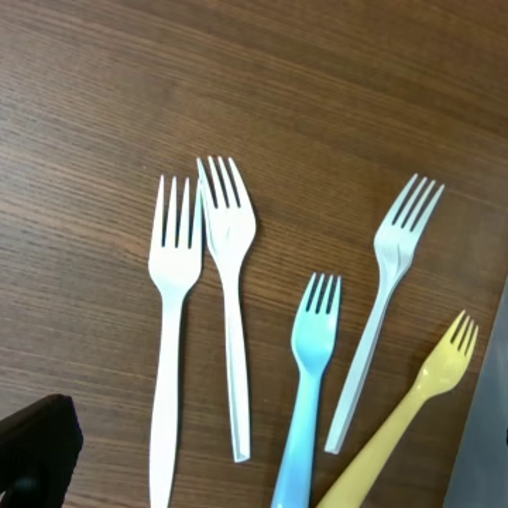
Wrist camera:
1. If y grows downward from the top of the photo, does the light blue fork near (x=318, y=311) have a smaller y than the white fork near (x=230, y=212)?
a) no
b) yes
a
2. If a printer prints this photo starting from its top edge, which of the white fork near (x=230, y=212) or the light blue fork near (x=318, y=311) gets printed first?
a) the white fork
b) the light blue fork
a
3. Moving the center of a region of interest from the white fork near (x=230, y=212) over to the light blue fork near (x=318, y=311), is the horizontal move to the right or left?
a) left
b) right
b
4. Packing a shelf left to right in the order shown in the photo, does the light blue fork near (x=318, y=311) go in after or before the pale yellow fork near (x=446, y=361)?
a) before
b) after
a
